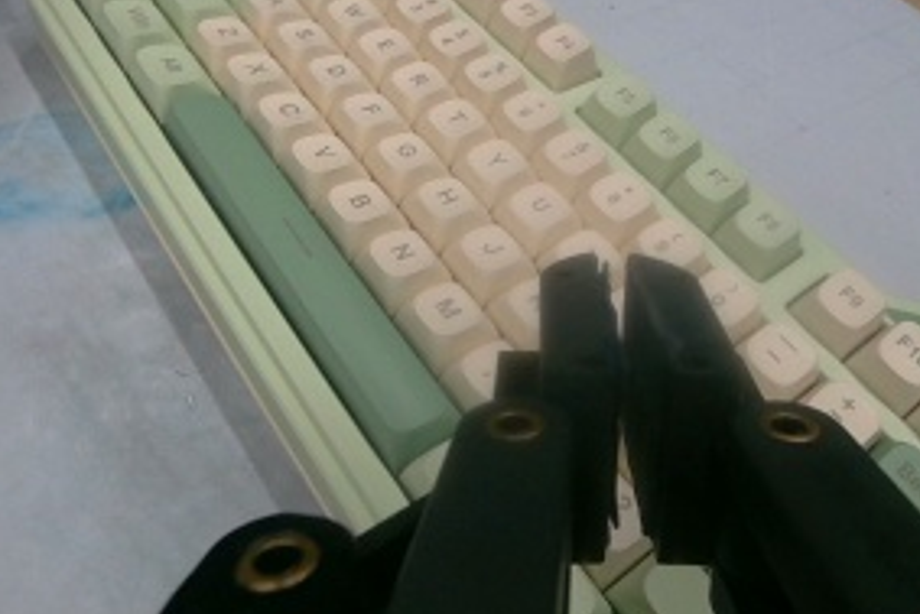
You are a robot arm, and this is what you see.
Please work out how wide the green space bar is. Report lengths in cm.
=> 1.6 centimetres
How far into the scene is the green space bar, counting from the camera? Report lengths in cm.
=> 14.5 centimetres
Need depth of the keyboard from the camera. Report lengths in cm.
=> 19.1 centimetres
